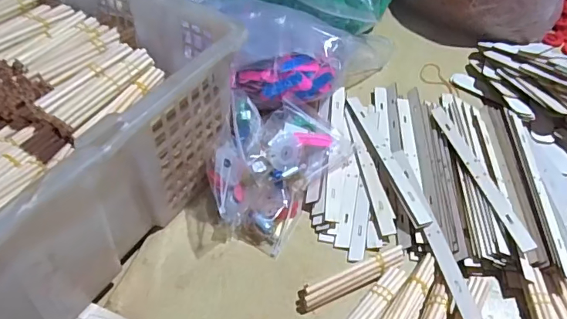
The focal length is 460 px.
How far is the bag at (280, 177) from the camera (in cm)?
47.4
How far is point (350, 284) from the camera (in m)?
0.411
